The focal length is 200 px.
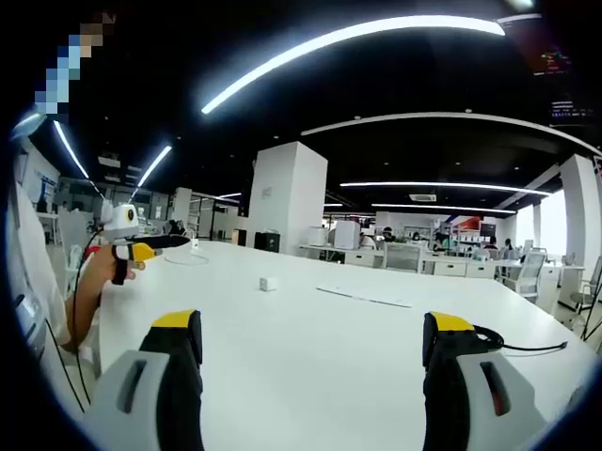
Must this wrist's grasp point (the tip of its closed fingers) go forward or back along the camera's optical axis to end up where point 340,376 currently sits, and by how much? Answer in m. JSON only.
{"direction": "forward", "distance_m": 0.058}

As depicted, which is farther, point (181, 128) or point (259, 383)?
point (181, 128)

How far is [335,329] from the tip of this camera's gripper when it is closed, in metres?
0.234

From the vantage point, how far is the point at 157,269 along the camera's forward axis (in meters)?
0.517

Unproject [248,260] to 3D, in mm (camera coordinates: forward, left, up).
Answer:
(1029, 342, -169)

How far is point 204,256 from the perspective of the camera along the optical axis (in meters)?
0.934

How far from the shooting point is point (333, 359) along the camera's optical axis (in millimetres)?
225

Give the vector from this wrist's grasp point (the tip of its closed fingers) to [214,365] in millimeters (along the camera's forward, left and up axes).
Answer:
(43, 125, -104)

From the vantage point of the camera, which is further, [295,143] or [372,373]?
[295,143]

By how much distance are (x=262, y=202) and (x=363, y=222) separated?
2887mm

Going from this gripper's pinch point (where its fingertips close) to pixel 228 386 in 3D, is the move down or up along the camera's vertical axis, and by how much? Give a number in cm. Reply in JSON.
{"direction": "down", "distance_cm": 10.5}

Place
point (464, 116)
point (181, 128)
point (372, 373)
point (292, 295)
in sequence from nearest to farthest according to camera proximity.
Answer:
point (372, 373) → point (292, 295) → point (464, 116) → point (181, 128)

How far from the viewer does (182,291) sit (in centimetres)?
38.6

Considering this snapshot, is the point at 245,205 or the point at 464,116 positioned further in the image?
the point at 245,205

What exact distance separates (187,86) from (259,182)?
2.331 m

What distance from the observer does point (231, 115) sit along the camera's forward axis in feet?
8.930

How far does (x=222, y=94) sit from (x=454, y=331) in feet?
9.199

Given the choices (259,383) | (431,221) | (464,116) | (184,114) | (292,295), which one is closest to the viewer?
(259,383)

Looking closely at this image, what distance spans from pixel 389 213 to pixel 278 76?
461.0 cm

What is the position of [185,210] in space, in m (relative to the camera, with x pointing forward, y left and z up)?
(5.165, 3.847, 0.565)

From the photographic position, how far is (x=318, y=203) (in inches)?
154.68

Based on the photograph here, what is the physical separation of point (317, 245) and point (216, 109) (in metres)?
2.785

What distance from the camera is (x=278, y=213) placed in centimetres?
339.1

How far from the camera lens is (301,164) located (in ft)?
11.334

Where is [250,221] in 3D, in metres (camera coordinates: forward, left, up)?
(3.795, 1.210, 0.161)

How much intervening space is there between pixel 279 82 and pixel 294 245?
2579 mm

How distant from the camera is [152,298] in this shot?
29.7 centimetres
